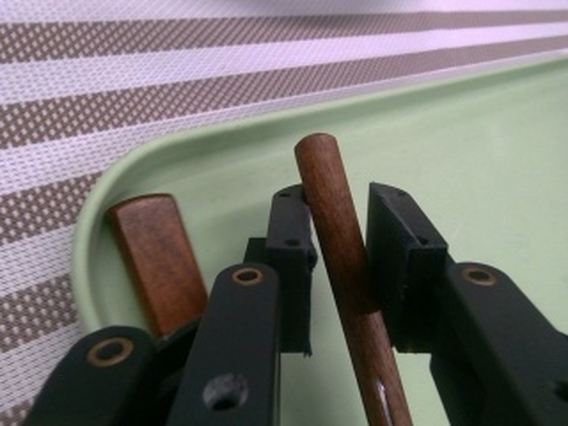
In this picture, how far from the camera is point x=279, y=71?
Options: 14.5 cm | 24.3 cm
14.5 cm

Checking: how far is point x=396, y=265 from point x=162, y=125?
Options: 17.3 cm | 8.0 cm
8.0 cm

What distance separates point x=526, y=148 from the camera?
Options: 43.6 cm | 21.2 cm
21.2 cm

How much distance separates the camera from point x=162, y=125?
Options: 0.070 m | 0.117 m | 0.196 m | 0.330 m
0.117 m

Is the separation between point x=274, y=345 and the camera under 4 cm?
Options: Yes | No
No

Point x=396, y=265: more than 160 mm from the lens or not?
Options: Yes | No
No

